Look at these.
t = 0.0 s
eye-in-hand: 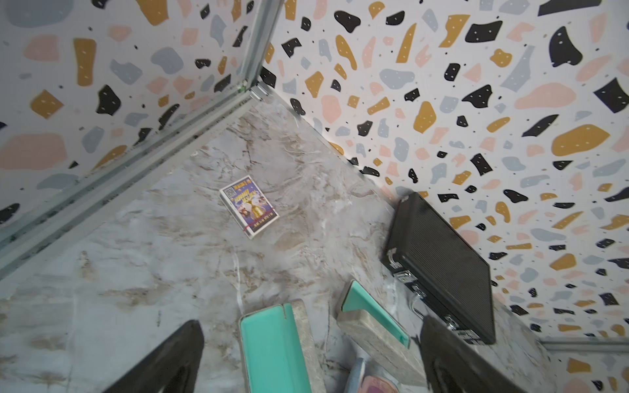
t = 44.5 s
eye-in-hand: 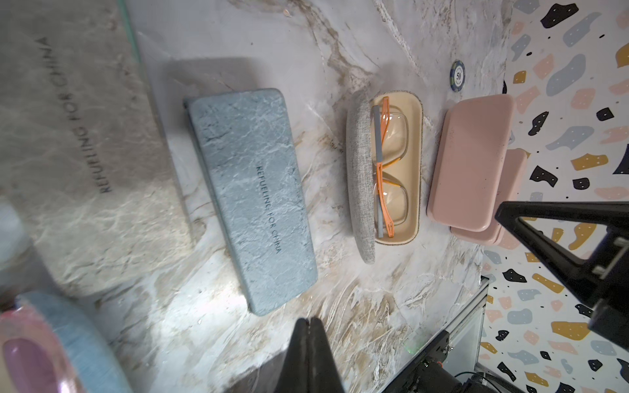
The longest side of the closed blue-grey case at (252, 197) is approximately 6.1 inches.
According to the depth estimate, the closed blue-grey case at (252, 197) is 6.0 inches from the camera.
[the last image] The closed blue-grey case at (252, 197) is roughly 2.5 inches across.
